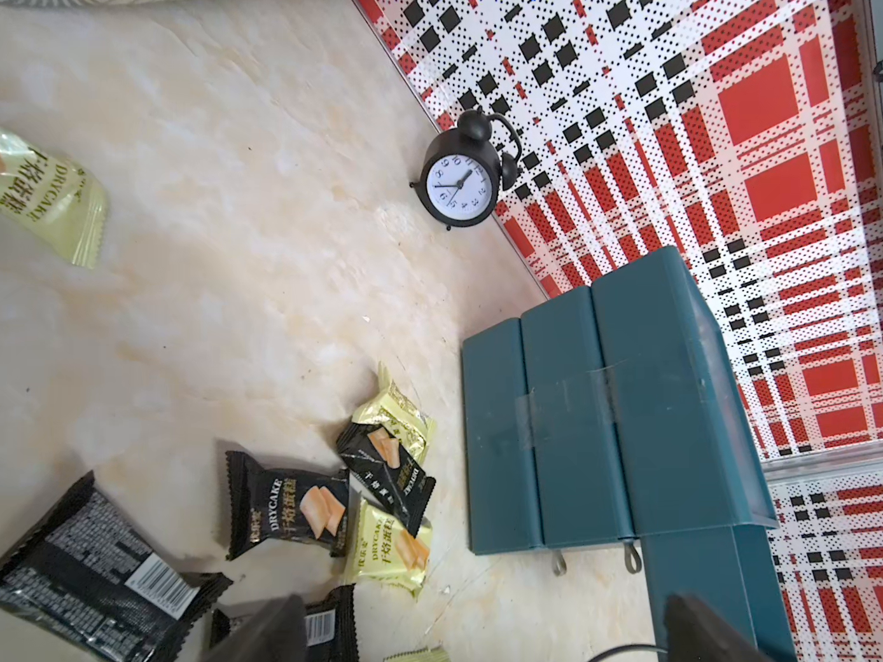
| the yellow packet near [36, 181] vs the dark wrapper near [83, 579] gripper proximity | The dark wrapper. |
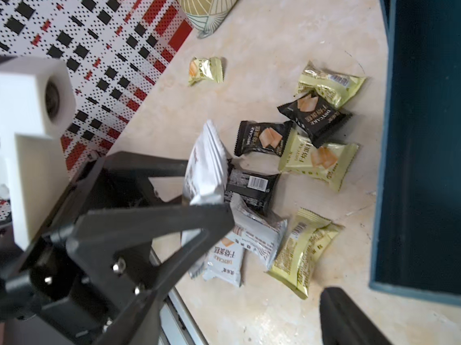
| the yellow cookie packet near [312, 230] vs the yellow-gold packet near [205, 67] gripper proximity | The yellow cookie packet. |
